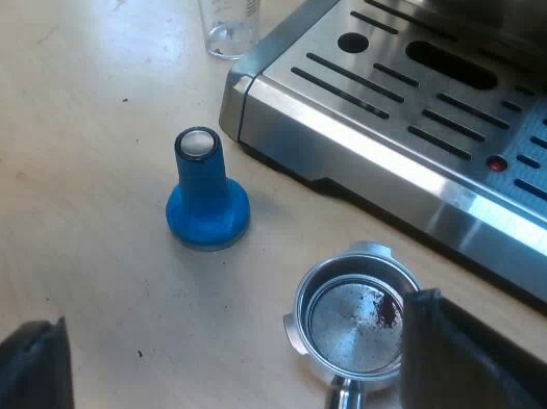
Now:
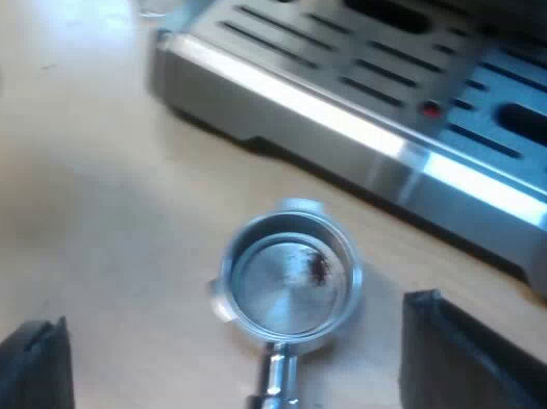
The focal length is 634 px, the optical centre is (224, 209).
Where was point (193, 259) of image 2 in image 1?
[258, 291]
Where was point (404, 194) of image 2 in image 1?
[466, 241]
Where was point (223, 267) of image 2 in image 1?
[296, 302]
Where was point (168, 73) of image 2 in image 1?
[241, 113]
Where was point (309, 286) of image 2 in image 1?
[378, 327]
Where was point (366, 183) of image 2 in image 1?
[427, 229]
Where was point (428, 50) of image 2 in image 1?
[494, 106]
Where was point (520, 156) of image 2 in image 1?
out of view
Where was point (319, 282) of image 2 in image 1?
[387, 324]
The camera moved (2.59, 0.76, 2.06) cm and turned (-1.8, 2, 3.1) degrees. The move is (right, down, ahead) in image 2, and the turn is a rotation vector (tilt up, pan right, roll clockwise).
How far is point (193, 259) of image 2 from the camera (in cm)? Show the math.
In image 1: (258, 291)
Lens distortion: small
With the camera's turn undone = (258, 291) rotated by (1.8, -2, -3.1) degrees = (240, 269)
Shift in x = 240 − 193 = 47 px
Pixels from centre = 240 − 224 = 16 px
Depth = (focal length × move right − pixels from centre × move ahead) ÷ shift = (634 × 2.59 − 16 × 2.06) ÷ 47 = (1642.06 − 32.96) ÷ 47 = 1609.1 ÷ 47 = 34.2 cm
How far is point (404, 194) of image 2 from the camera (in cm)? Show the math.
In image 1: (466, 241)
Lens distortion: small
With the camera's turn undone = (466, 241) rotated by (1.8, -2, -3.1) degrees = (442, 208)
Shift in x = 442 − 404 = 38 px
Pixels from centre = 442 − 224 = 218 px
Depth = (focal length × move right − pixels from centre × move ahead) ÷ shift = (634 × 2.59 − 218 × 2.06) ÷ 38 = (1642.06 − 449.08) ÷ 38 = 1192.98 ÷ 38 = 31.4 cm
